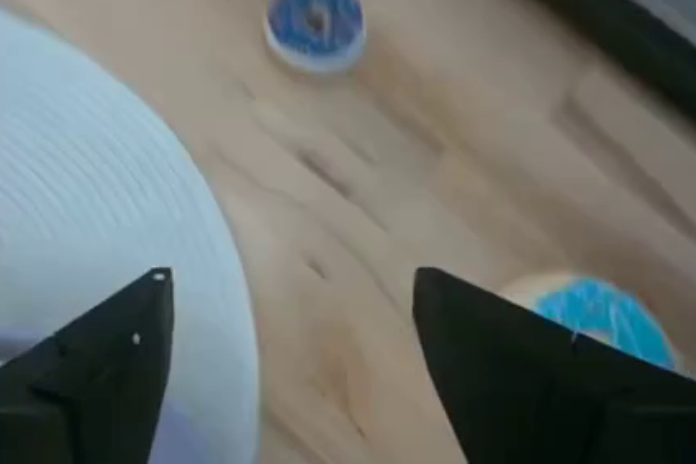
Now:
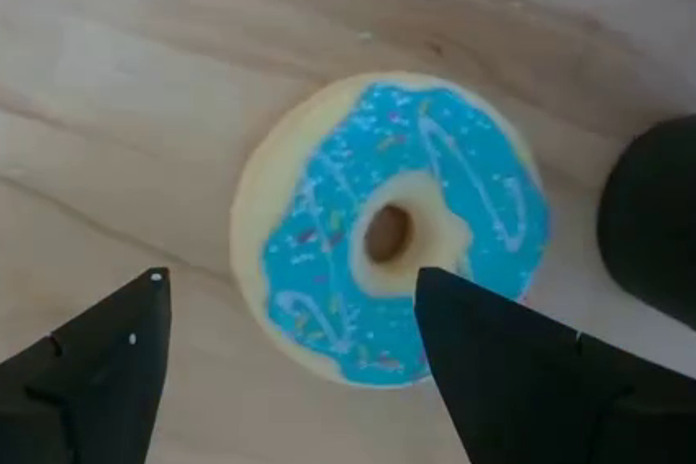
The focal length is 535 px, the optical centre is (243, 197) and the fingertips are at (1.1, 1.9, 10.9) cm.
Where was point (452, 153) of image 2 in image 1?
[626, 330]
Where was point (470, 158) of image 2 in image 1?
[637, 338]
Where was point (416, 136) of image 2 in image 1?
[607, 312]
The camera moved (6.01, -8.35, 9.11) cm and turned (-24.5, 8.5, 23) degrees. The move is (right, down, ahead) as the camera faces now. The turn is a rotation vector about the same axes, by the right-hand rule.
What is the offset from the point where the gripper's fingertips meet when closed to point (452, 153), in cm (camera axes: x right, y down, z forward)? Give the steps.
In image 1: (626, 330)
Lens distortion: small
Corrected for the turn = (626, 330) rotated by (24.5, -8.5, -23) degrees = (506, -37)
Parallax in y = -37 - 153 = -190 px
Pixels from centre = -37 - 197 = -234 px
Depth = (focal length * move down - pixels from centre * move ahead) / parallax = (535 * (-8.35) - (-234) * 9.11) / (-190) = (-4467.25 - (-2131.74)) / (-190) = -2335.51 / (-190) = 12.3 cm
Right of the camera = (x - centre x) * depth / focal length = (452 - 243) * 12.3 / 535 = 4.8 cm
Down from the camera = (y - centre y) * depth / focal length = (153 - 197) * 12.3 / 535 = -1.0 cm
From the fingertips = (right, down, depth) - fingertips = (4.8, -1.0, 12.3) - (1.1, 1.9, 10.9) = (3.7, -2.9, 1.4) cm
If I closed now, would that point be between the fingertips? no
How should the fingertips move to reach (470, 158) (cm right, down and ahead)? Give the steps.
In image 1: (637, 338)
Lens distortion: small
Corrected for the turn = (637, 338) rotated by (24.5, -8.5, -23) degrees = (517, -33)
Parallax in y = -33 - 158 = -191 px
Pixels from centre = -33 - 197 = -230 px
Depth = (focal length * move down - pixels from centre * move ahead) / parallax = (535 * (-8.35) - (-230) * 9.11) / (-191) = (-4467.25 - (-2095.3)) / (-191) = -2371.95 / (-191) = 12.4 cm
Right of the camera = (x - centre x) * depth / focal length = (470 - 243) * 12.4 / 535 = 5.3 cm
Down from the camera = (y - centre y) * depth / focal length = (158 - 197) * 12.4 / 535 = -0.9 cm
From the fingertips = (right, down, depth) - fingertips = (5.3, -0.9, 12.4) - (1.1, 1.9, 10.9) = (4.2, -2.8, 1.5) cm
If I closed now, would that point be between the fingertips? no
